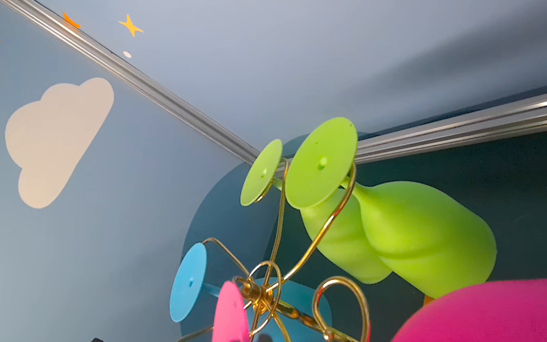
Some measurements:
estimated depth of the spot at pixel [150, 17] ... 61 centimetres
the spot at pixel [186, 103] camera range ... 86 centimetres
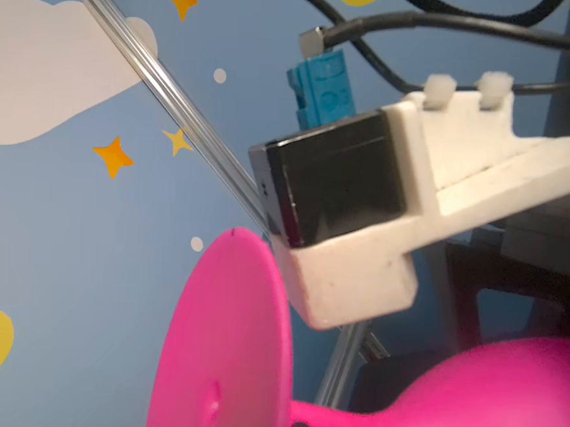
estimated depth of the spot at pixel [61, 222] ... 56 centimetres
the spot at pixel [497, 347] camera range ... 13 centimetres
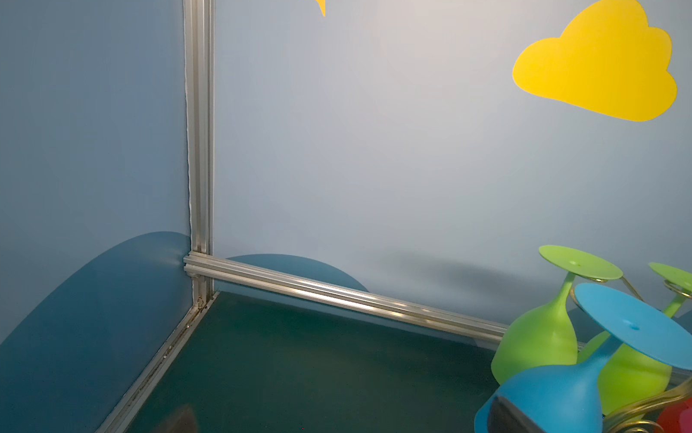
estimated depth of the spot at pixel [161, 409] ... 39 centimetres
the spot at pixel [280, 399] camera range ... 44 centimetres
